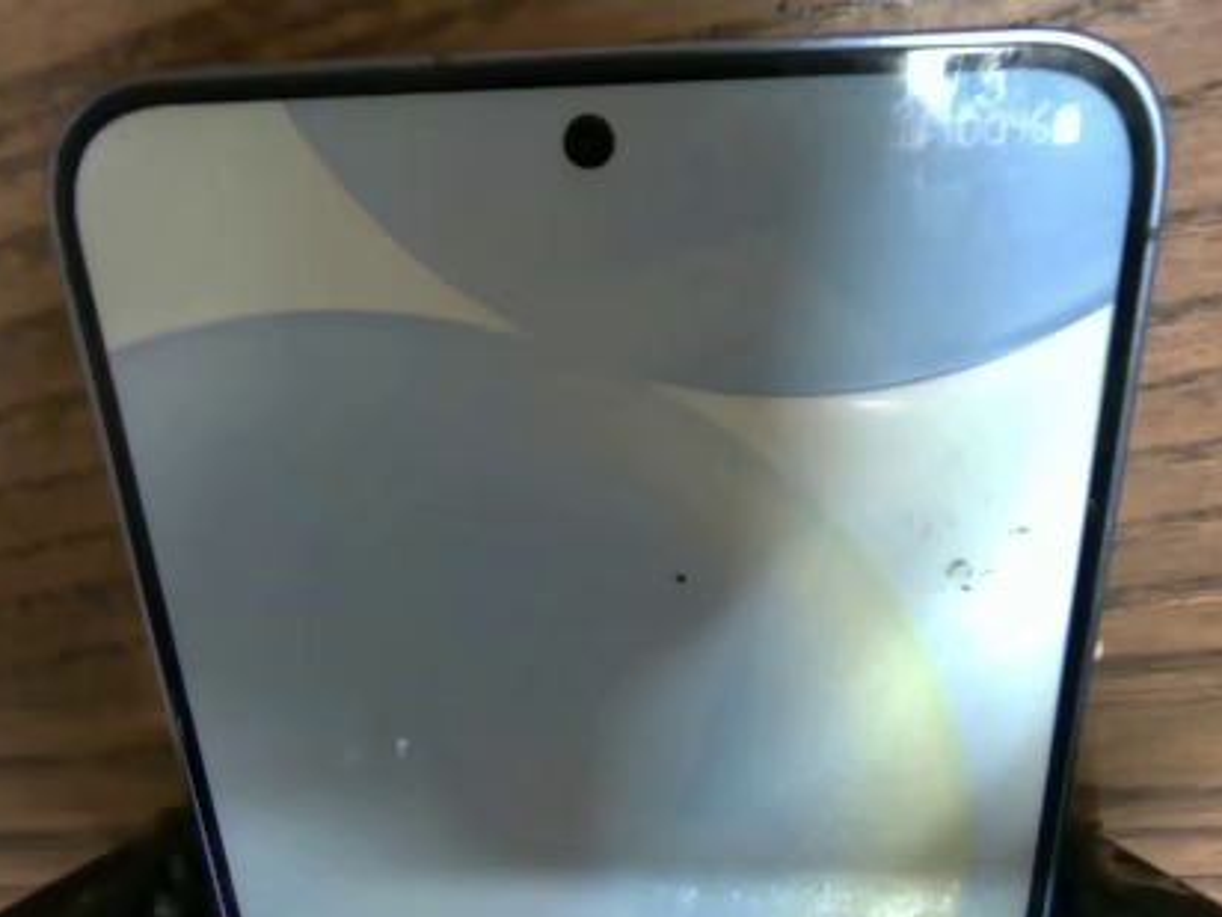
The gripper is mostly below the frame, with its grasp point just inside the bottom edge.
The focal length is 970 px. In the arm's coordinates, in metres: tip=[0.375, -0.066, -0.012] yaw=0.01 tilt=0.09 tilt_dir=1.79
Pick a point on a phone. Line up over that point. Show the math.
Phone: pixel (612, 345)
Spot straight below the gripper: (622, 877)
Error right in the picture ≈ 0.000 m
Error up in the picture ≈ 0.053 m
Picture right, in the arm's axes = (cos(yaw), sin(yaw)) = (cos(0.01), sin(0.01)) = (1.000, 0.010)
Picture up, in the arm's axes = (-sin(yaw), cos(yaw)) = (-0.010, 1.000)
Move = error right * picture right + error up * picture up = 0.000 * (1.000, 0.010) + 0.053 * (-0.010, 1.000) = (-0.001, 0.053) m
Goal = tip + move = (0.375, -0.066) + (-0.001, 0.053) = (0.374, -0.013) m
Distance to move = sqrt((-0.001)^2 + 0.053^2) = 0.053 m
Already lined up (within 0.02 m)? 0.053 >= 0.02, so no
